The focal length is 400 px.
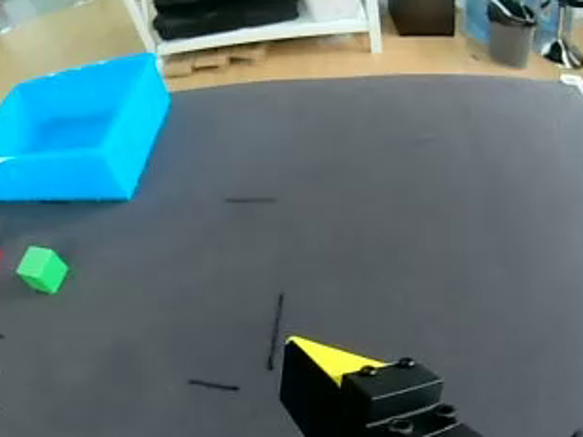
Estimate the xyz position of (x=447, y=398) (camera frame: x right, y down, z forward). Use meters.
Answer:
(0.113, 0.114, 0.235)

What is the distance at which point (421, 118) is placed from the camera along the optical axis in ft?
1.295

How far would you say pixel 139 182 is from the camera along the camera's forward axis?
0.386 meters

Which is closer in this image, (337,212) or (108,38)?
(337,212)

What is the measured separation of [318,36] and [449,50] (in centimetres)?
66.0

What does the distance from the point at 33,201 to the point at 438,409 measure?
0.458m

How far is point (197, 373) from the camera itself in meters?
0.262

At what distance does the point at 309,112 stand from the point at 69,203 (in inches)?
10.94

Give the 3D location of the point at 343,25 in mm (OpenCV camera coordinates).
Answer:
(290, -847, 1669)

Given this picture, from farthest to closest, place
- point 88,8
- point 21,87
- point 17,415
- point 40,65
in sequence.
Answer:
point 88,8 > point 40,65 > point 21,87 > point 17,415

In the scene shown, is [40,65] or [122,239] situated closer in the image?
[122,239]

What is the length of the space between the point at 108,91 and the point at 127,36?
2.133 meters

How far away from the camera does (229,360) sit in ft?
0.875

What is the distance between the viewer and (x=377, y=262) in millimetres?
304

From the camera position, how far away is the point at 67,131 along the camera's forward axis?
1.524 feet

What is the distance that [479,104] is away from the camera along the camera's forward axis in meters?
0.398

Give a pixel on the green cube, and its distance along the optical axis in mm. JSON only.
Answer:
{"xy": [42, 265], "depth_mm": 299}

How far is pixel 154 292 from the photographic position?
307 mm
